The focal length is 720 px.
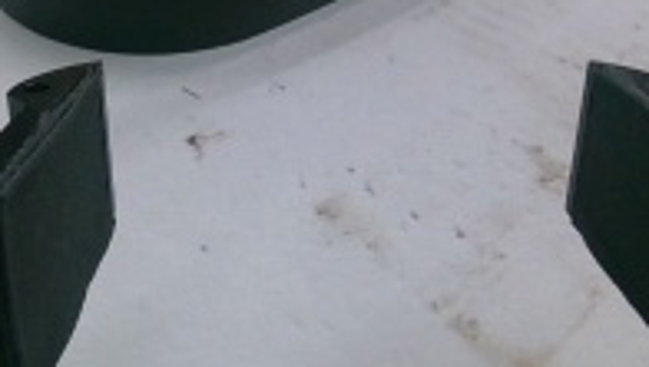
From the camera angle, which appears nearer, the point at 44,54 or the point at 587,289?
the point at 587,289

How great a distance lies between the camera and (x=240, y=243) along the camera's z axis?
210 millimetres

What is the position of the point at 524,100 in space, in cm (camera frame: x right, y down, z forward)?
(7.3, -3.1, 26.5)

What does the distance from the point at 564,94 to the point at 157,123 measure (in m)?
0.15

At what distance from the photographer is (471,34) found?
291mm

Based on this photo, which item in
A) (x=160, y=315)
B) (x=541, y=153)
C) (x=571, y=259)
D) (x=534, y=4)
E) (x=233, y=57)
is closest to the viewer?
(x=160, y=315)

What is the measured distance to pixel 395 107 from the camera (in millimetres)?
256

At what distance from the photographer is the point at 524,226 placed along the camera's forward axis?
8.82 inches

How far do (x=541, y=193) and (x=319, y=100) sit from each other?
0.264 ft

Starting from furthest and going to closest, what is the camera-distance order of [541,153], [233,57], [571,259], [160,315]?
[233,57] > [541,153] > [571,259] > [160,315]

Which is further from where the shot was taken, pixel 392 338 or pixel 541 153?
pixel 541 153

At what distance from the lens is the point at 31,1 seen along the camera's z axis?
257mm

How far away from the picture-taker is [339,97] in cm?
25.8

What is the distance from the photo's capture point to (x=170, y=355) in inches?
7.27

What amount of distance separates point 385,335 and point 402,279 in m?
0.02

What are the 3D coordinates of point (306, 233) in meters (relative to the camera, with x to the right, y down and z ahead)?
(-0.006, 0.014, 0.215)

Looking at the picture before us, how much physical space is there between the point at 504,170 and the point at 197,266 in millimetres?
105

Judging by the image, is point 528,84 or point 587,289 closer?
point 587,289

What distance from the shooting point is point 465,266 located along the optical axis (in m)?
0.21

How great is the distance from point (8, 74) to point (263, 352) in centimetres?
14.4

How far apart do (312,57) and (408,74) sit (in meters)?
0.04

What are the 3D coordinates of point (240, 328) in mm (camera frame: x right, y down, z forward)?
(-22, 37, 191)

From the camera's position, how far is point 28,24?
0.878 feet
